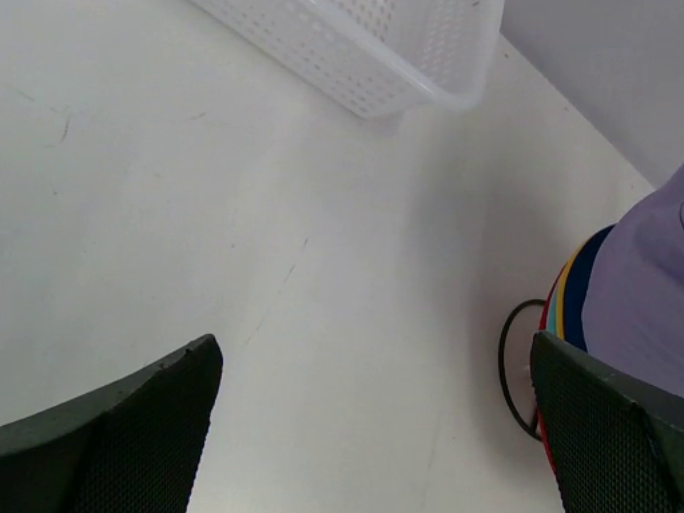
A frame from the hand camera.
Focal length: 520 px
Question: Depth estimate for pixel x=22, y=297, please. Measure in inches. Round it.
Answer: 12 in.

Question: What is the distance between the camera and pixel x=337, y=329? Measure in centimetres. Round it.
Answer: Looks like 39 cm.

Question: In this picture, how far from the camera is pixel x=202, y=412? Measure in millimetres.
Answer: The depth is 133 mm.

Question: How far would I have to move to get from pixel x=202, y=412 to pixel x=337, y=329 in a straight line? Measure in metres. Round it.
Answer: 0.26 m or so.

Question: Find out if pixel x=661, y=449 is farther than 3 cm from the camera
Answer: yes

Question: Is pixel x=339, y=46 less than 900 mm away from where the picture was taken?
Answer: yes

